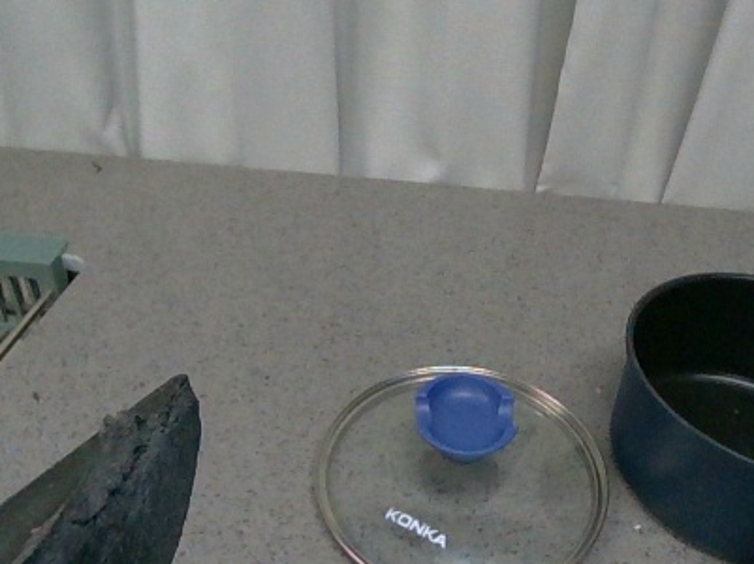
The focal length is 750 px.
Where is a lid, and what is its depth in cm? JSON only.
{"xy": [461, 482], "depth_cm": 43.9}
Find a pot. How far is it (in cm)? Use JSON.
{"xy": [736, 358], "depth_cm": 51.0}
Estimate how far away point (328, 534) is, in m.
0.405
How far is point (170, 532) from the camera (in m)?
0.090
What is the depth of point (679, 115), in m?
0.699
